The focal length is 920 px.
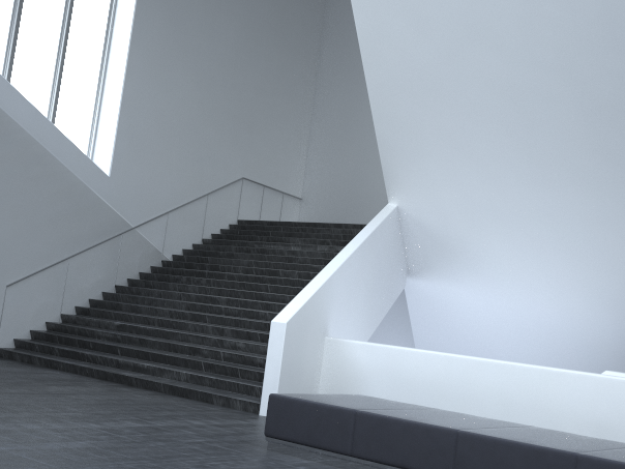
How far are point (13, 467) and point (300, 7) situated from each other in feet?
67.5

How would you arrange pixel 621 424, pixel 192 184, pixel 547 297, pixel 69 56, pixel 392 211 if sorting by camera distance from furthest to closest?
pixel 192 184, pixel 69 56, pixel 392 211, pixel 547 297, pixel 621 424

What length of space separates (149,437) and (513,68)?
7259mm

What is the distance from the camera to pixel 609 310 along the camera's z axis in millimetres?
15437

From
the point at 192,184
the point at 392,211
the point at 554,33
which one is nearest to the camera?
the point at 554,33

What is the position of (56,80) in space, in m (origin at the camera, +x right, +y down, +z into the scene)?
(-5.01, -3.04, 18.47)

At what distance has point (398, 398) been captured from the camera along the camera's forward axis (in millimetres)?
13080

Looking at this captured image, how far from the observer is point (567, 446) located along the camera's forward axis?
25.0ft

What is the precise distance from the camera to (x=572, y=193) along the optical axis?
45.9ft

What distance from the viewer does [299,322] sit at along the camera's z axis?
12.9 m

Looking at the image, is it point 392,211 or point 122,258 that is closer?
point 392,211

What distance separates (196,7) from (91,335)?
335 inches

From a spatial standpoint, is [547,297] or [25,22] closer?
[547,297]

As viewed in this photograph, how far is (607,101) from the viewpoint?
1217cm

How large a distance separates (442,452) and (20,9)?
1296 cm

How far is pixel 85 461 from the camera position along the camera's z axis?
7859 mm

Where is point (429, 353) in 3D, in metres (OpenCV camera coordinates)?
(1.65, 1.67, 12.84)

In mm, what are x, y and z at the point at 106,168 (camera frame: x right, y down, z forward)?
(-4246, -1374, 19367)

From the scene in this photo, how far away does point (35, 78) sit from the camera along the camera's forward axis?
18095mm

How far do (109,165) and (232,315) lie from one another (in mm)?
4737

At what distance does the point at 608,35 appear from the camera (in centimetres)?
1137

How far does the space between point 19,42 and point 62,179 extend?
266 cm
